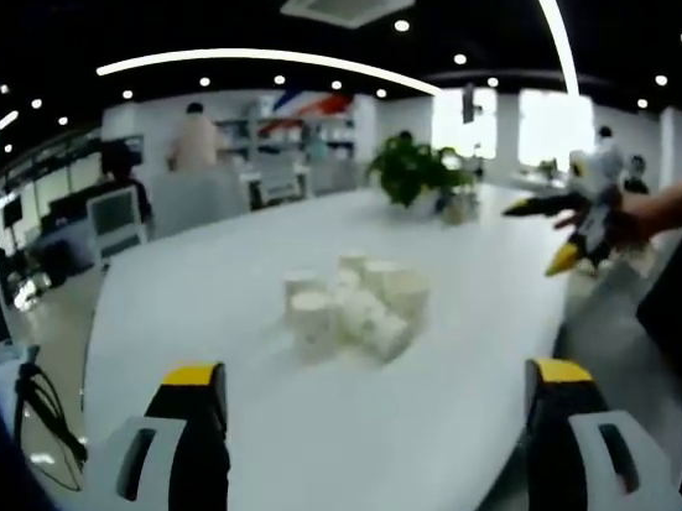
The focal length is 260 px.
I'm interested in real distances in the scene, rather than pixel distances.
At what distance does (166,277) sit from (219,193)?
23.39 inches

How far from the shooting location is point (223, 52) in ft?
8.194

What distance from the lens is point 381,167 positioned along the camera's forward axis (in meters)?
0.894

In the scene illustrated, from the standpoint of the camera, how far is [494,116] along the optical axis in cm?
413.2

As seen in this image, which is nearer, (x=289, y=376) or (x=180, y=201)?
(x=289, y=376)

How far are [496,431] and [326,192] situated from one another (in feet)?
10.642

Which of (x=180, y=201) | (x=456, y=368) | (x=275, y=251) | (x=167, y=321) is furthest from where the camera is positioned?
(x=180, y=201)

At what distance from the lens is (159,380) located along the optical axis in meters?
0.287

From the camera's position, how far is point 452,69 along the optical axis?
12.433 feet

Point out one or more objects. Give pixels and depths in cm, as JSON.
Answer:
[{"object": "potted plant", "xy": [416, 173], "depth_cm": 82.3}, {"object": "white table", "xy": [230, 319], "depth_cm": 43.0}]

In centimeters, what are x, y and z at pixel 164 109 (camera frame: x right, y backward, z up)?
(-325.7, -338.5, 254.8)

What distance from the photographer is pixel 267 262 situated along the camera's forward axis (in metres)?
0.645

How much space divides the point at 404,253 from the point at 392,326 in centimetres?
36.1

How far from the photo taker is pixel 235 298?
0.494 m

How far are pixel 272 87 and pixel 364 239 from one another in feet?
17.259

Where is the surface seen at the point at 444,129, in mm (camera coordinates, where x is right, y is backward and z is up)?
(2181, -4893, 2727)

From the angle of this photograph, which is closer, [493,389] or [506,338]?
[493,389]

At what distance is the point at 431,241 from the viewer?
0.721 meters
